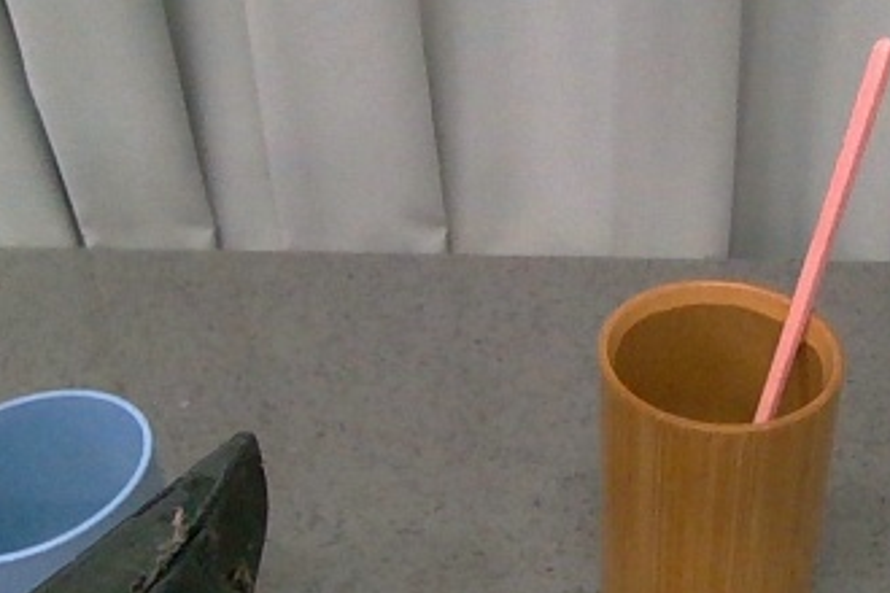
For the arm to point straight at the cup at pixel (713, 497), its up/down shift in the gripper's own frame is 179 mm down.
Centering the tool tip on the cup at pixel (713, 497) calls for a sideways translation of 29 mm to the right.
